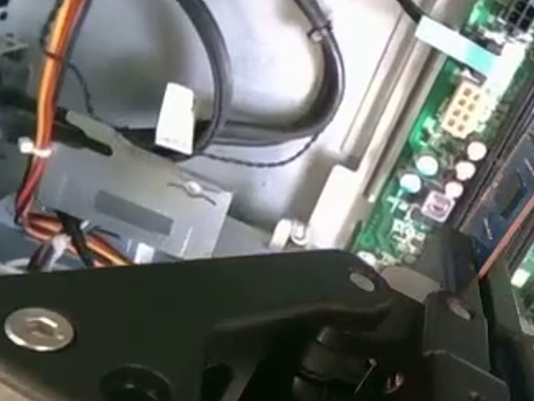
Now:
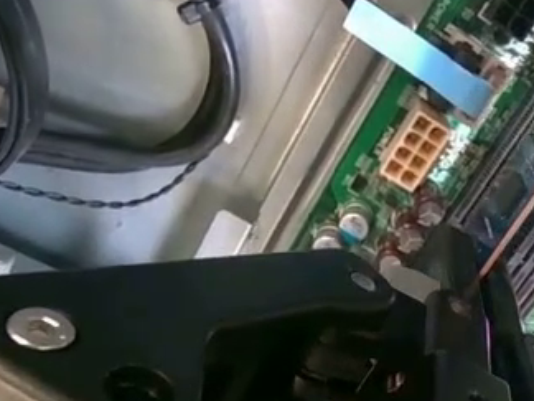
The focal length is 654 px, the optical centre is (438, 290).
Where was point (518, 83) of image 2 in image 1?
[527, 60]
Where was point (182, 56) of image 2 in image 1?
[306, 63]
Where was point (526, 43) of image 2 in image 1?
[530, 34]
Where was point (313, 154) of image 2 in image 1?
[394, 121]
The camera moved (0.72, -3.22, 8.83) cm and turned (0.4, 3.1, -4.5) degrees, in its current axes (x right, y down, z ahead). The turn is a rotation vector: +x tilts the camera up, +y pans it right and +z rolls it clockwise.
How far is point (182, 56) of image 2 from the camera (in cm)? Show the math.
Match in image 1: (306, 63)
Lens distortion: small
Without the rotation = (306, 63) rotated by (-0.4, -3.1, 4.5) degrees = (287, 54)
Disparity in x = 287 - 182 = 105 px
Pixels from centre = 287 - 438 = -151 px
Depth = (focal length * move right - pixels from centre * move ahead) / disparity = (654 * 0.72 - (-151) * 8.83) / 105 = (470.88 - (-1333.33)) / 105 = 1804.21 / 105 = 17.2 cm
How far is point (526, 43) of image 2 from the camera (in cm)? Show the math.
Match in image 1: (530, 34)
Lens distortion: small
Without the rotation = (530, 34) rotated by (-0.4, -3.1, 4.5) degrees = (513, 48)
Disparity in x = 513 - 526 = -13 px
Pixels from centre = 513 - 438 = 75 px
Depth = (focal length * move right - pixels from centre * move ahead) / disparity = (654 * 0.72 - 75 * 8.83) / (-13) = (470.88 - 662.25) / (-13) = -191.37 / (-13) = 14.7 cm
